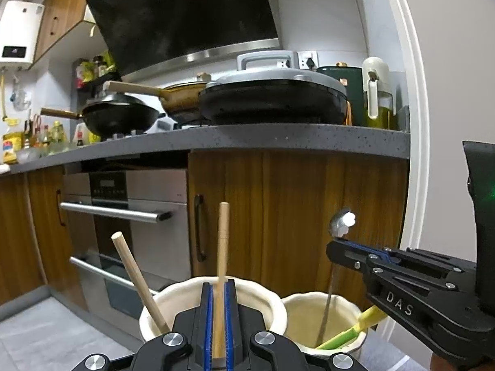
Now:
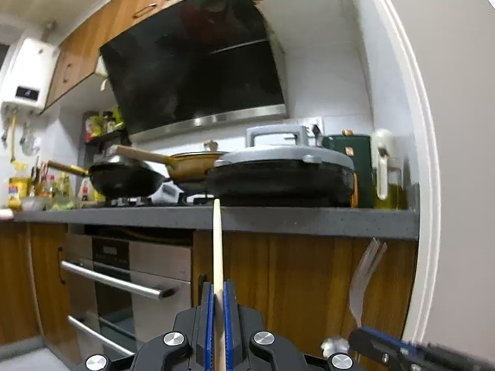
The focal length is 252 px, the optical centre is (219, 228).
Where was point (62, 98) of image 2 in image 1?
[50, 50]
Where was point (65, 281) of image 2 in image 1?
[64, 223]
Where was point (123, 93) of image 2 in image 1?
[113, 38]
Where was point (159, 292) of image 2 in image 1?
[156, 215]
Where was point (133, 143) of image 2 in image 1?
[125, 81]
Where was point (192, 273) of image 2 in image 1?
[188, 193]
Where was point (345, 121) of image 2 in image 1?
[340, 55]
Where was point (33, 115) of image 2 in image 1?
[21, 72]
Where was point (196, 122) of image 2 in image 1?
[189, 58]
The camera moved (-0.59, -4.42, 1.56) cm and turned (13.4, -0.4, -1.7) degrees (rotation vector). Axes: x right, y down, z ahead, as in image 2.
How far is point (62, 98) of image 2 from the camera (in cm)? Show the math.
Match in image 1: (50, 50)
Lens distortion: too large to triangulate
Estimated depth ≈ 123.9 cm
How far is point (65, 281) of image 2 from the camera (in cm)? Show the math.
Match in image 1: (64, 223)
Lens distortion: too large to triangulate
Estimated depth ≈ 84.3 cm
